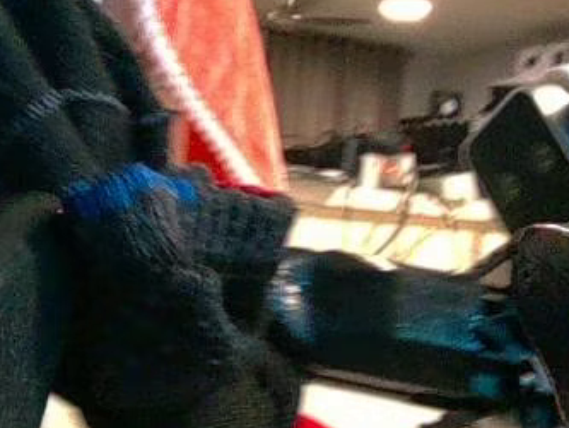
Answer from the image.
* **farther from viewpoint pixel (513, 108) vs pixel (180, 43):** Pixel (180, 43)
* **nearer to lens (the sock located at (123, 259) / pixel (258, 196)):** The sock located at (123, 259)
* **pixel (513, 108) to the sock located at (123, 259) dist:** 150 mm
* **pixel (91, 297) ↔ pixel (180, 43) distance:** 349 mm
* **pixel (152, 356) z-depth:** 93 mm
